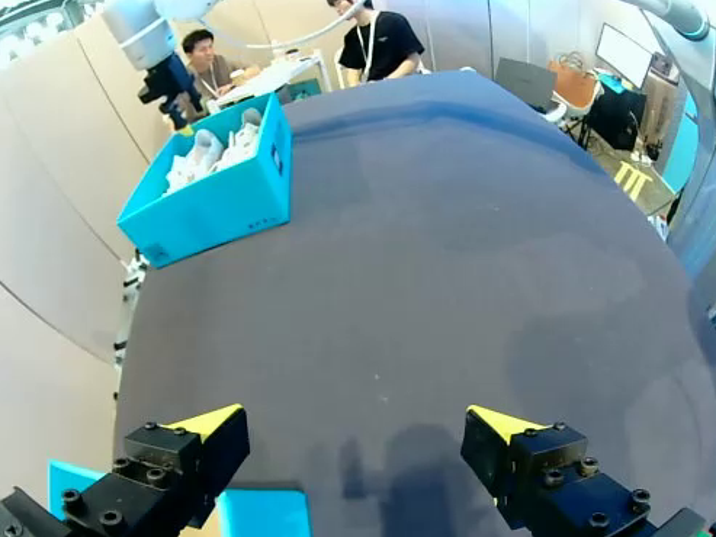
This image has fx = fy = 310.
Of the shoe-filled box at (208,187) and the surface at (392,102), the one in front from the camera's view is the shoe-filled box at (208,187).
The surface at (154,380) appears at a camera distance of 0.371 metres.
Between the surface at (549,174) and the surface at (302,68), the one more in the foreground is the surface at (549,174).
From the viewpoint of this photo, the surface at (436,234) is 0.431 metres away.
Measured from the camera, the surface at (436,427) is 0.273 metres away.
